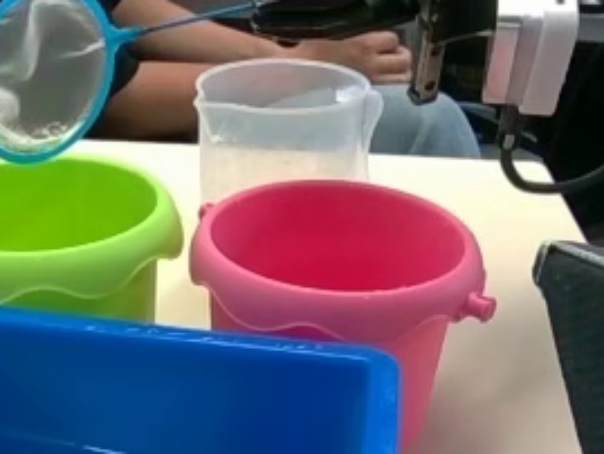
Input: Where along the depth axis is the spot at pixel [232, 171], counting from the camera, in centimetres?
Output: 46.1
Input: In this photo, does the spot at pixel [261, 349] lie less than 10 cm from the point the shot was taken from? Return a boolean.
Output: false
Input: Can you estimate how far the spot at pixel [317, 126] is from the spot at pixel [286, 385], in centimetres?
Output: 16.3
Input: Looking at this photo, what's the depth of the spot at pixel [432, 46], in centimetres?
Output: 39.4
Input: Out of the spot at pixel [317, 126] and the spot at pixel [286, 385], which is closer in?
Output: spot at pixel [286, 385]
